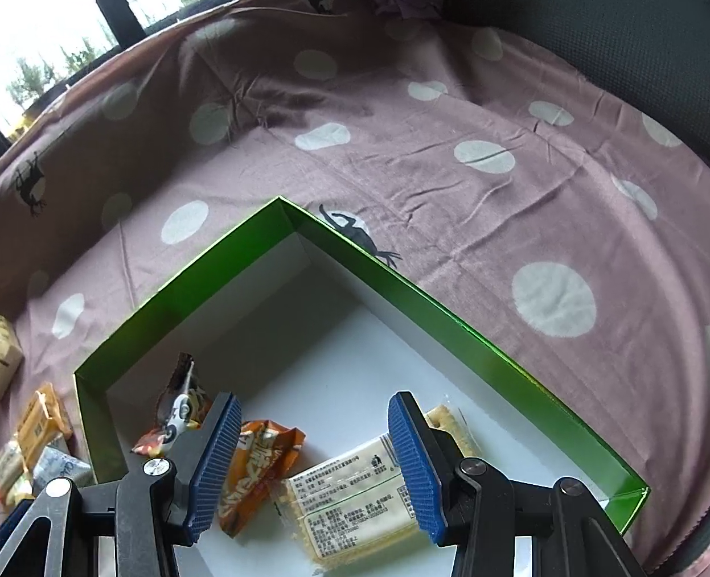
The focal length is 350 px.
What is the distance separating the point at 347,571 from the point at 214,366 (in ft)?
0.567

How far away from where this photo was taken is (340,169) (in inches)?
14.15

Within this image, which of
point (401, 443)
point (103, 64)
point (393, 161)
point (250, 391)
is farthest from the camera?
point (103, 64)

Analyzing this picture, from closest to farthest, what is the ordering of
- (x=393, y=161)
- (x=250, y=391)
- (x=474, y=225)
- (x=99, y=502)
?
(x=99, y=502) < (x=250, y=391) < (x=474, y=225) < (x=393, y=161)

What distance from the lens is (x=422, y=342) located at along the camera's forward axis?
7.90 inches

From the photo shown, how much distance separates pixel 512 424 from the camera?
16.3 cm

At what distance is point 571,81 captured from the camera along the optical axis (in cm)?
38.4

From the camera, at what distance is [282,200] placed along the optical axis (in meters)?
0.233

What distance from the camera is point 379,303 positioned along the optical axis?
0.216m

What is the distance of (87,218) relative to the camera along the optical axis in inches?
17.09

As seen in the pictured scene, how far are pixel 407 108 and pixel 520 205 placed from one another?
23.4cm

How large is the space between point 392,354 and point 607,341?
15.6 cm

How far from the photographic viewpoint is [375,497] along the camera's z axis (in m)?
0.157

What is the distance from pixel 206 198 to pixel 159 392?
24.2cm

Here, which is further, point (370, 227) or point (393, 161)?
point (393, 161)

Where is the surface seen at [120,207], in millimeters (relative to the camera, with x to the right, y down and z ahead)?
(-358, -133, 447)

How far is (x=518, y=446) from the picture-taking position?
0.169 m

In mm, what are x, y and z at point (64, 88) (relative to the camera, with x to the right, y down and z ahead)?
(-967, -727, 746)

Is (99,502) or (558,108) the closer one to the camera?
(99,502)

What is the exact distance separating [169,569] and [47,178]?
0.608 meters

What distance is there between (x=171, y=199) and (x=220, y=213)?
114 mm

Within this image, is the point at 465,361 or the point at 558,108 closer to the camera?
the point at 465,361

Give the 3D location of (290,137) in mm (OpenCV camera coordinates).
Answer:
(-79, -197, 422)
